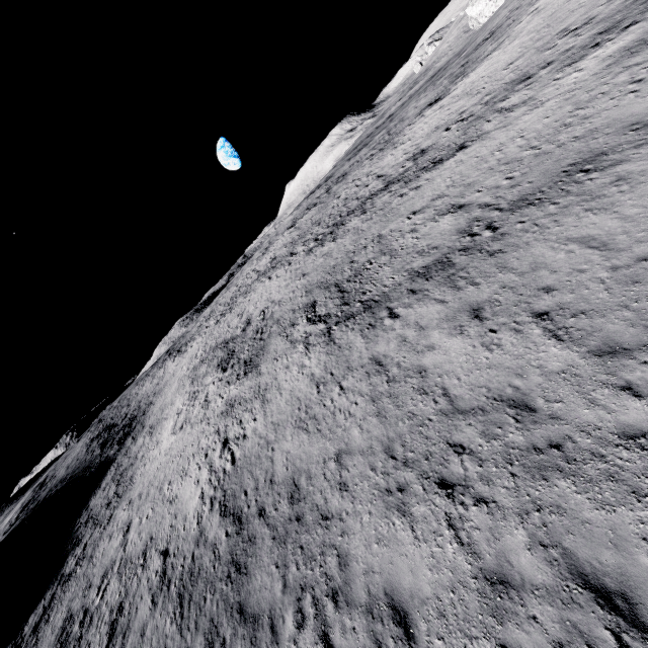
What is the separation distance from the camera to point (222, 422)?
21297mm

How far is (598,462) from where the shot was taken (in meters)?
6.75

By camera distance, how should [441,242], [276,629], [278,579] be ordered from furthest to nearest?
[441,242] → [278,579] → [276,629]

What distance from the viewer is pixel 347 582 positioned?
8641 millimetres

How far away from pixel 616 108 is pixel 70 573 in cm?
4241

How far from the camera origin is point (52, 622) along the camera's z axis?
20.0 metres

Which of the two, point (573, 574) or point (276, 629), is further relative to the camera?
point (276, 629)

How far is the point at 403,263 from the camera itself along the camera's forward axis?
17922mm

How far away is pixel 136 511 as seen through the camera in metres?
22.5

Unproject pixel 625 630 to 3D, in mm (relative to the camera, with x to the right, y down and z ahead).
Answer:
(4834, 4915, 5199)

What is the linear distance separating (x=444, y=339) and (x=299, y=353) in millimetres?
9932

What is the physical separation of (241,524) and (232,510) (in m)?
1.22

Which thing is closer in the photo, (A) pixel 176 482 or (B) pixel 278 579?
(B) pixel 278 579

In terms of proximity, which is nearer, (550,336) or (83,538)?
(550,336)

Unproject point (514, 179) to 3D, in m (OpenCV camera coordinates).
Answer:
(9.10, -6.88, 15.45)

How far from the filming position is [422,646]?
6738 millimetres

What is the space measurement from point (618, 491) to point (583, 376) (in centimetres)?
270

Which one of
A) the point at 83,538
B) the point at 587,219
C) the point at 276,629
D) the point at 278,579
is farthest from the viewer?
the point at 83,538

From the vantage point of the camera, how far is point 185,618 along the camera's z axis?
11.8 m

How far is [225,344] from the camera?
36.8 meters

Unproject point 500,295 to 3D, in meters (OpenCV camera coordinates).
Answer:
(6.28, -1.03, 11.52)

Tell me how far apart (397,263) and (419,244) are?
1573 mm

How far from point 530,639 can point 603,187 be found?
13.3 meters
